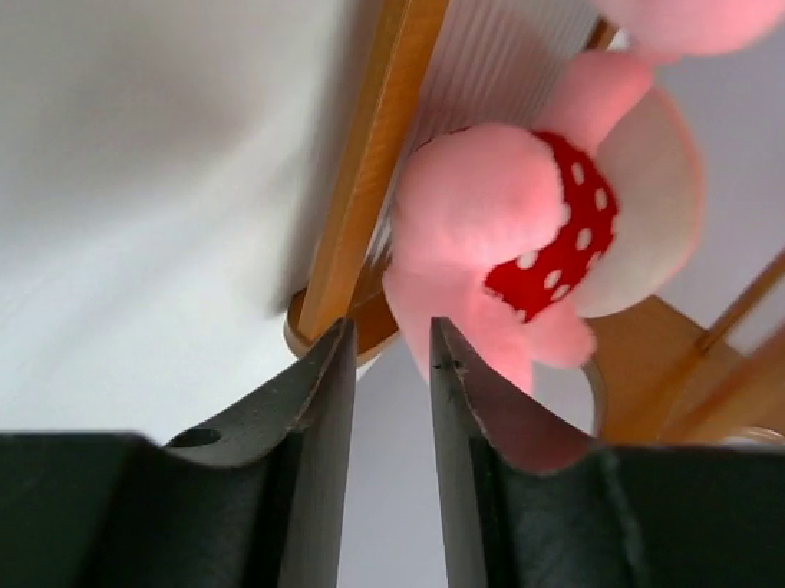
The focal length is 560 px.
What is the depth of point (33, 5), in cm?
9.9
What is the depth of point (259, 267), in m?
0.208
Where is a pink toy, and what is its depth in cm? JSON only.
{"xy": [528, 233], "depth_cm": 16.9}
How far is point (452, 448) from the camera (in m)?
0.090
